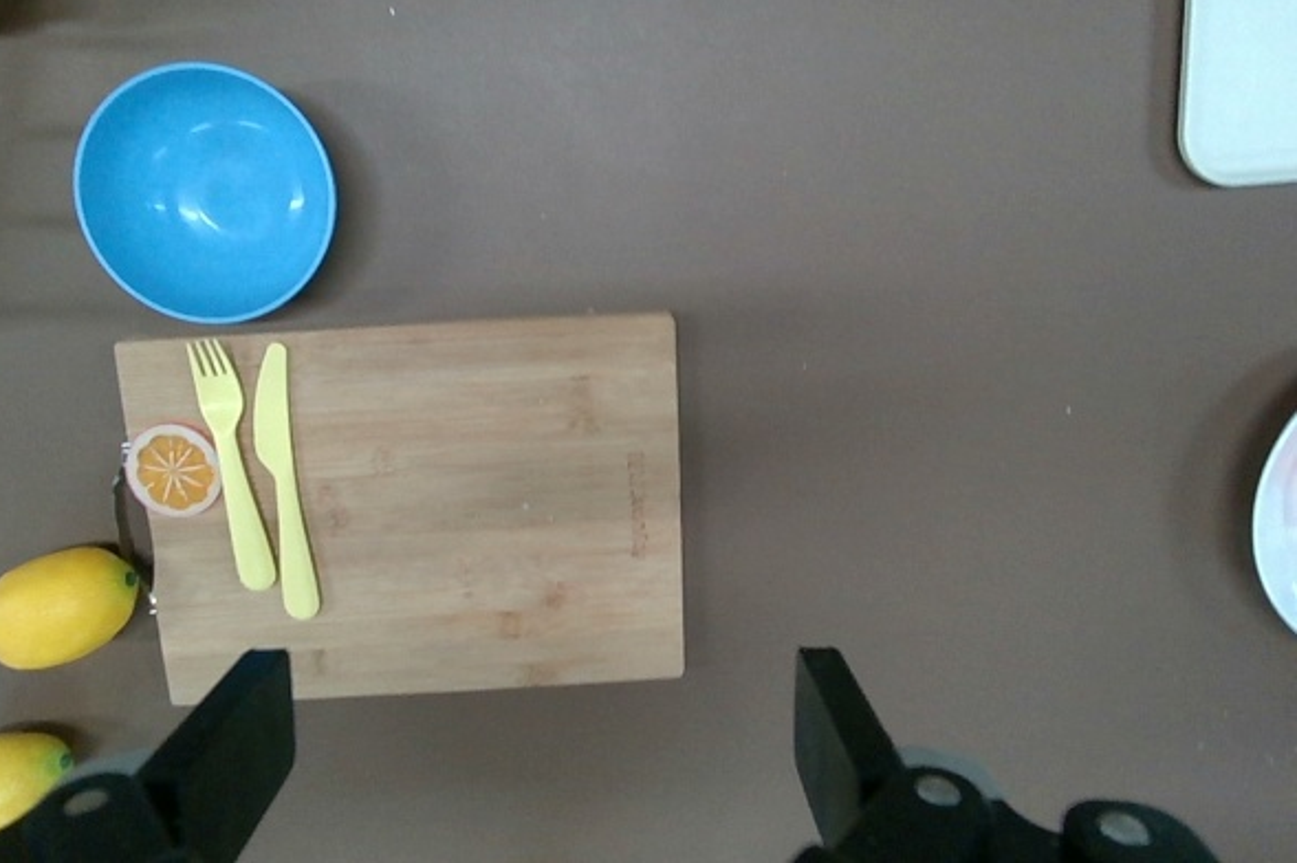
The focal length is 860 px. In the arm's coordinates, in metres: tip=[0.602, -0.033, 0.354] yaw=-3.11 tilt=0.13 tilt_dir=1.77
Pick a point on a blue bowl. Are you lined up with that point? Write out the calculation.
Blue bowl: at (203, 175)
Spot straight below the gripper: (568, 321)
Gap right in the image ≈ -0.201 m
Gap up in the image ≈ 0.088 m
Image right, in the arm's axes = (cos(yaw), sin(yaw)) = (cos(-3.11), sin(-3.11)) = (-1.000, -0.032)
Image up, in the arm's axes = (-sin(yaw), cos(yaw)) = (0.032, -1.000)
Move = gap right × image right + gap up × image up = -0.201 × (-1.000, -0.032) + 0.088 × (0.032, -1.000) = (0.204, -0.082) m
Goal = tip + move = (0.602, -0.033) + (0.204, -0.082) = (0.806, -0.115) m
Distance to move = √(0.204² + (-0.082)²) = 0.220 m
Lined up (within 0.02 m)? 0.220 ≥ 0.02, so no
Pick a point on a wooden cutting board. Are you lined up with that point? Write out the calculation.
Wooden cutting board: at (492, 461)
Spot straight below the gripper: (568, 321)
Gap right in the image ≈ -0.049 m
Gap up in the image ≈ -0.085 m
Image right, in the arm's axes = (cos(yaw), sin(yaw)) = (cos(-3.11), sin(-3.11)) = (-1.000, -0.032)
Image up, in the arm's axes = (-sin(yaw), cos(yaw)) = (0.032, -1.000)
Move = gap right × image right + gap up × image up = -0.049 × (-1.000, -0.032) + (-0.085) × (0.032, -1.000) = (0.046, 0.087) m
Goal = tip + move = (0.602, -0.033) + (0.046, 0.087) = (0.648, 0.054) m
Distance to move = √(0.046² + 0.087²) = 0.098 m
Lined up (within 0.02 m)? 0.098 ≥ 0.02, so no
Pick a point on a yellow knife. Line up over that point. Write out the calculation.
Yellow knife: at (271, 395)
Spot straight below the gripper: (568, 321)
Gap right in the image ≈ -0.175 m
Gap up in the image ≈ -0.039 m
Image right, in the arm's axes = (cos(yaw), sin(yaw)) = (cos(-3.11), sin(-3.11)) = (-1.000, -0.032)
Image up, in the arm's axes = (-sin(yaw), cos(yaw)) = (0.032, -1.000)
Move = gap right × image right + gap up × image up = -0.175 × (-1.000, -0.032) + (-0.039) × (0.032, -1.000) = (0.174, 0.045) m
Goal = tip + move = (0.602, -0.033) + (0.174, 0.045) = (0.776, 0.012) m
Distance to move = √(0.174² + 0.045²) = 0.180 m
Lined up before the move (within 0.02 m)? 0.180 ≥ 0.02, so no
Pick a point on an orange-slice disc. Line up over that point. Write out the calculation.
Orange-slice disc: at (175, 467)
Spot straight below the gripper: (568, 321)
Gap right in the image ≈ -0.237 m
Gap up in the image ≈ -0.082 m
Image right, in the arm's axes = (cos(yaw), sin(yaw)) = (cos(-3.11), sin(-3.11)) = (-1.000, -0.032)
Image up, in the arm's axes = (-sin(yaw), cos(yaw)) = (0.032, -1.000)
Move = gap right × image right + gap up × image up = -0.237 × (-1.000, -0.032) + (-0.082) × (0.032, -1.000) = (0.234, 0.090) m
Goal = tip + move = (0.602, -0.033) + (0.234, 0.090) = (0.836, 0.057) m
Distance to move = √(0.234² + 0.090²) = 0.251 m
Lined up before the move (within 0.02 m)? 0.251 ≥ 0.02, so no
